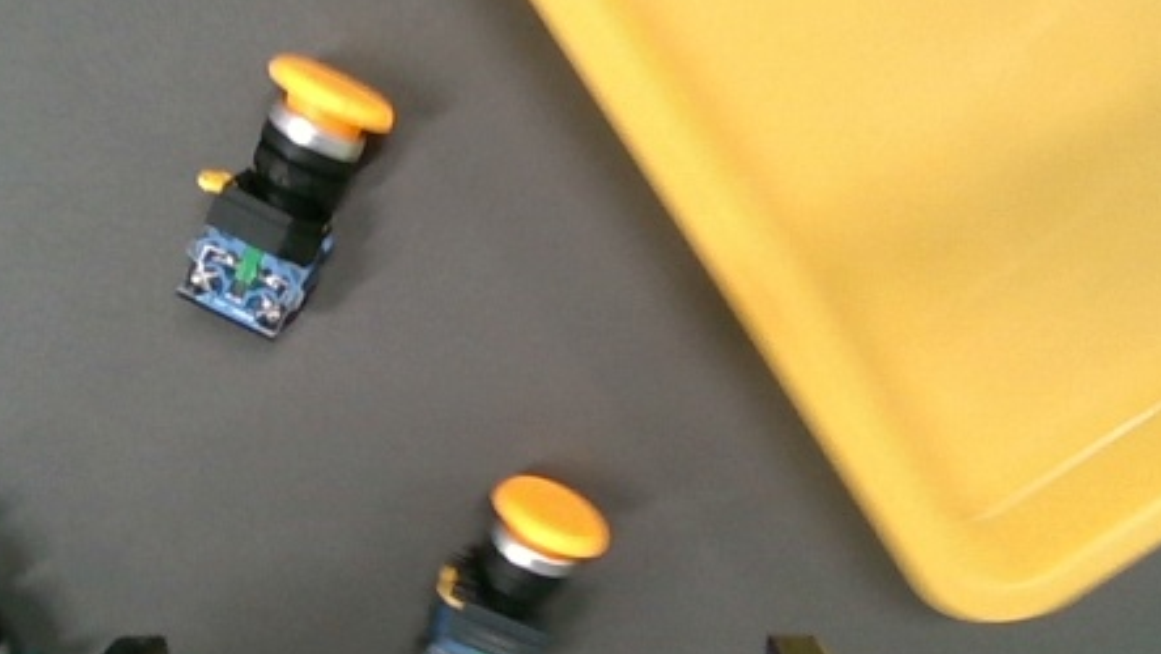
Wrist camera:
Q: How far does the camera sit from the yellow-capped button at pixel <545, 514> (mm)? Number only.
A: 329
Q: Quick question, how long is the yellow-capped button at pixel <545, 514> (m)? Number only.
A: 0.041
